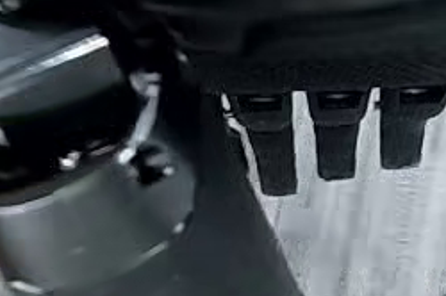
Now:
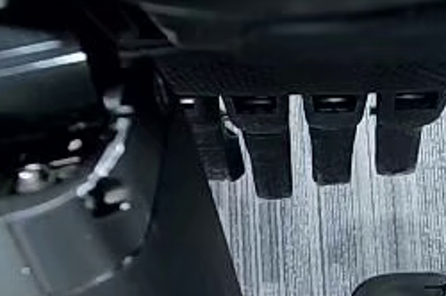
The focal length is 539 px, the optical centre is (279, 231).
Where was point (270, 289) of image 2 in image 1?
out of view
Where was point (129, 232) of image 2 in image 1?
on the gripper
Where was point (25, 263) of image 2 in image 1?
moved
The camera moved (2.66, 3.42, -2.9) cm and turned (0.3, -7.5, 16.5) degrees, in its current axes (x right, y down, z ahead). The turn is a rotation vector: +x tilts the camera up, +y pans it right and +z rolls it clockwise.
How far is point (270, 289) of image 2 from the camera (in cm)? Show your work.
In image 1: out of view, so can't triangulate
Depth by eye ~ 61.5 cm
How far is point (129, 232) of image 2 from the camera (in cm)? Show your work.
In image 1: it moves with the camera, so can't triangulate
Depth by eye ~ 6.5 cm
